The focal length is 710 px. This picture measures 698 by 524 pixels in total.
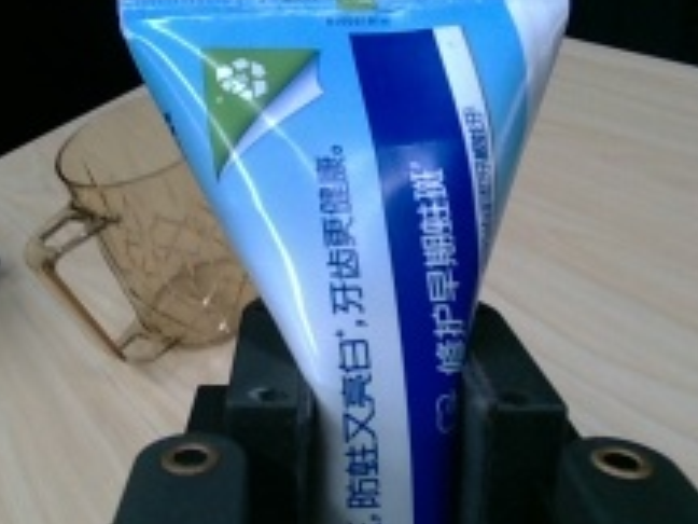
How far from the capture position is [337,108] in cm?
8.3

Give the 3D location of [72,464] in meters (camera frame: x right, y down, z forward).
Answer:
(-0.123, 0.090, 0.301)

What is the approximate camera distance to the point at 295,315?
8.2 centimetres

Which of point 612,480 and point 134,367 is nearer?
point 612,480

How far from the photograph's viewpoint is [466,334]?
0.084 metres

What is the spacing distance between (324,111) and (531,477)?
47 mm

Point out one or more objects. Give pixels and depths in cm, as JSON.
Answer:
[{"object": "tube", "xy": [373, 231], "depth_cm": 8.1}]

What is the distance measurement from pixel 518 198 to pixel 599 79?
0.443ft

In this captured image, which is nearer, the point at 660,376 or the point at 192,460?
the point at 192,460

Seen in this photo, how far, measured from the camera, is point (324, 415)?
0.267 feet

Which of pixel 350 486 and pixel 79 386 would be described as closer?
pixel 350 486

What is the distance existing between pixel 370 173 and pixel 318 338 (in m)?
0.020

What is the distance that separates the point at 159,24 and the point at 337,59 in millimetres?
22

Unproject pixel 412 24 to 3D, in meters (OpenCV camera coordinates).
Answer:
(0.007, -0.028, 0.086)

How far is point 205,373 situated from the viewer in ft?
1.083

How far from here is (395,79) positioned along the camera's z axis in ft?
0.275

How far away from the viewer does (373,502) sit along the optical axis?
8.2cm

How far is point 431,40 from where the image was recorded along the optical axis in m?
0.085
